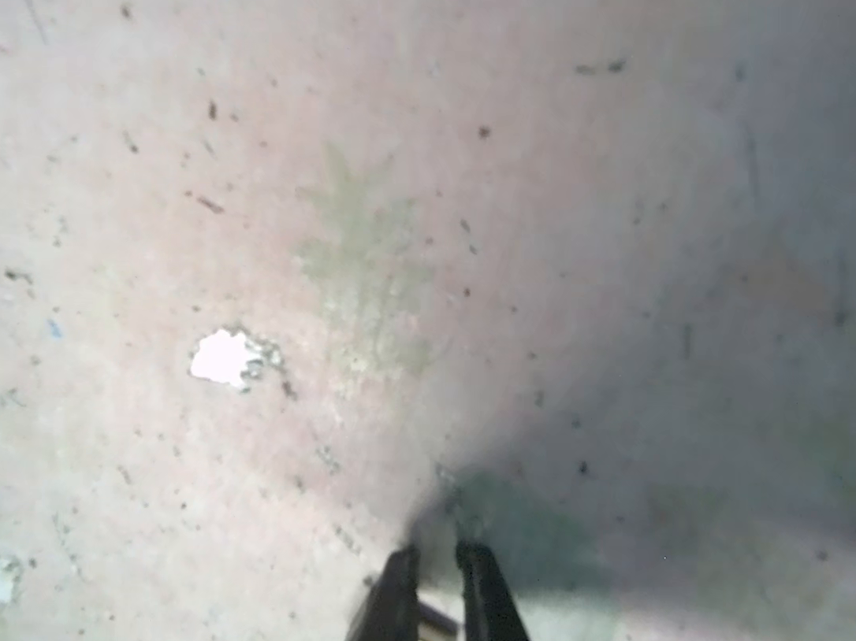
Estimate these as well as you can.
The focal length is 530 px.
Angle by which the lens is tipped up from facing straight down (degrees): 27
